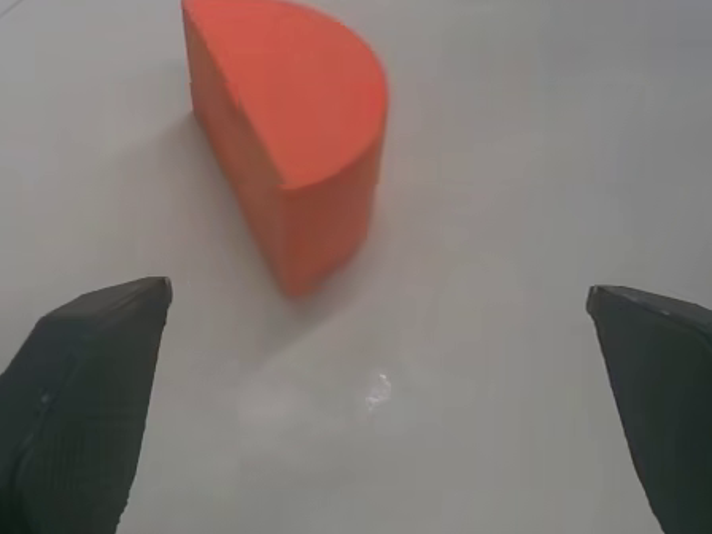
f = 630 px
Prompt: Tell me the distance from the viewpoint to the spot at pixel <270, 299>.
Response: approx. 0.197 meters

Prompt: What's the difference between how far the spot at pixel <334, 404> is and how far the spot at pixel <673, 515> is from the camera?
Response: approx. 0.099 meters

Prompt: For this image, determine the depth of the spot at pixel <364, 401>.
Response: approx. 0.180 meters

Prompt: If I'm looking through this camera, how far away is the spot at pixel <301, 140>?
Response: approx. 0.176 meters

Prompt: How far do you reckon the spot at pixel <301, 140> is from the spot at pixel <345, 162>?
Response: approx. 0.015 meters

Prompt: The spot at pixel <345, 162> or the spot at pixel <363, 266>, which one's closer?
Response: the spot at pixel <345, 162>

